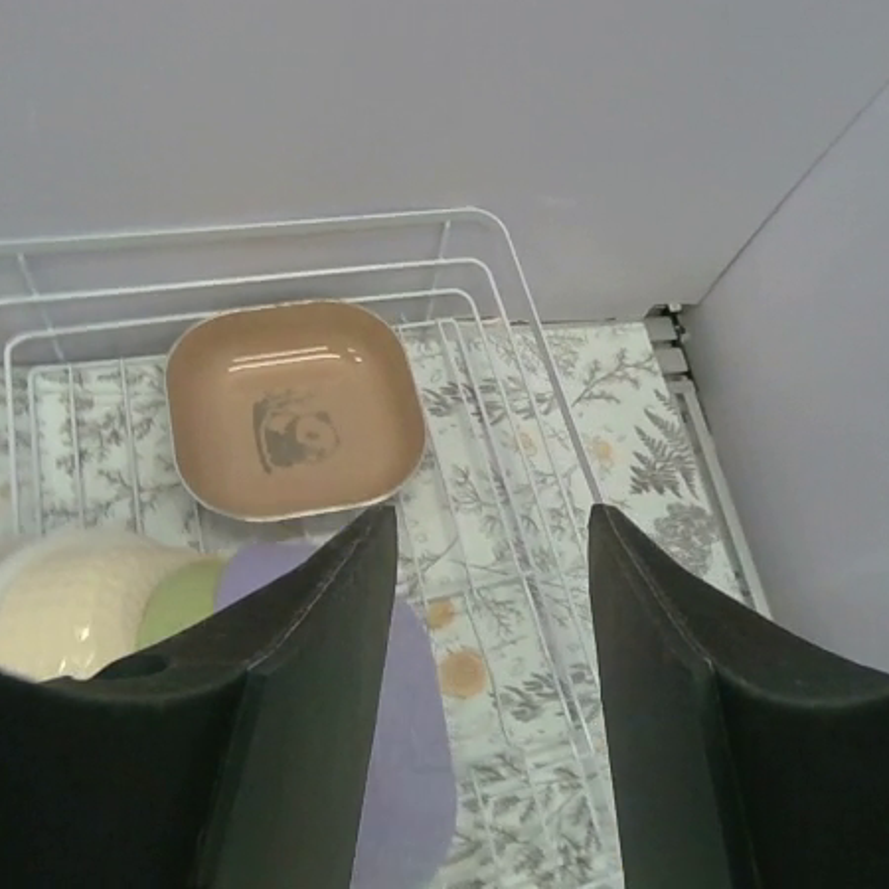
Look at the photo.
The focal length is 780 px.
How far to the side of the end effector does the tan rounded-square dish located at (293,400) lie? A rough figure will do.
Something like 131 millimetres to the left.

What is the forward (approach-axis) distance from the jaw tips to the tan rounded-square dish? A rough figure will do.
About 249 millimetres, forward only.

